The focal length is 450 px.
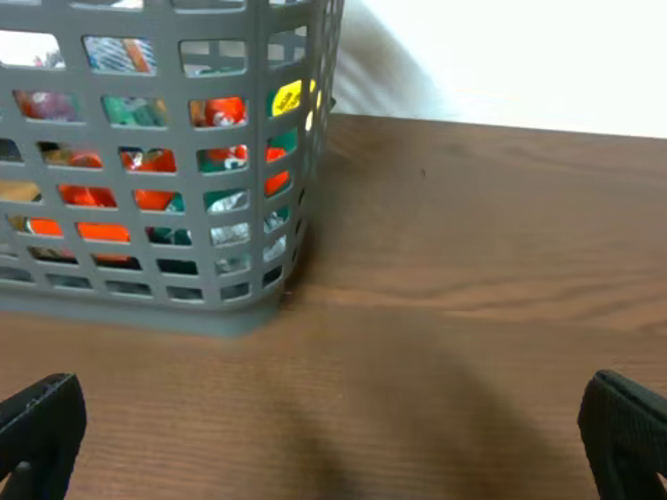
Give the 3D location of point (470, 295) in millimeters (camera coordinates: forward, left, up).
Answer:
(346, -106, -35)

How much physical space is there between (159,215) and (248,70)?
9.0cm

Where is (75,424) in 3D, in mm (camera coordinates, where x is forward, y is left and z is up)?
(94, 54, -36)

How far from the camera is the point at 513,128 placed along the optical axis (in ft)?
1.949

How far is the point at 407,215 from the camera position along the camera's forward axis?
16.79 inches

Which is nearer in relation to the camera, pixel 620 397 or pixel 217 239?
pixel 620 397

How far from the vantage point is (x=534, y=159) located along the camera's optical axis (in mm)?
528

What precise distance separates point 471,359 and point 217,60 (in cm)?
32.4

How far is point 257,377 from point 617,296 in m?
0.283

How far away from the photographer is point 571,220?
1.414 ft

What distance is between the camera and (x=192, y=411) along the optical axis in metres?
0.264

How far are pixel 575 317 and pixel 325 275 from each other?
0.625 ft

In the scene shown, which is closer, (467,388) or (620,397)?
(620,397)

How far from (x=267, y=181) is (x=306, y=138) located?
31 millimetres

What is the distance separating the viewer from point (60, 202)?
0.720 feet

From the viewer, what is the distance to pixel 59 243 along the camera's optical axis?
0.243m

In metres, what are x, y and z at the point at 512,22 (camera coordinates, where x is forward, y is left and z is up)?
(0.523, -0.210, 0.267)

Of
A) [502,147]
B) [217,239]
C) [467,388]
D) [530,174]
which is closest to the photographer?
[217,239]

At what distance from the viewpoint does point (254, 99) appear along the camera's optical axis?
0.594 ft

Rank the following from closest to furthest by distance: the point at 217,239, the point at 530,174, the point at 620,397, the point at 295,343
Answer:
the point at 620,397, the point at 217,239, the point at 295,343, the point at 530,174

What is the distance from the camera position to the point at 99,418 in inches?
10.17

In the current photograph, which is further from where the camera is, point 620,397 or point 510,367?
point 510,367

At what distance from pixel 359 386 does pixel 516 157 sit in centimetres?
37.4
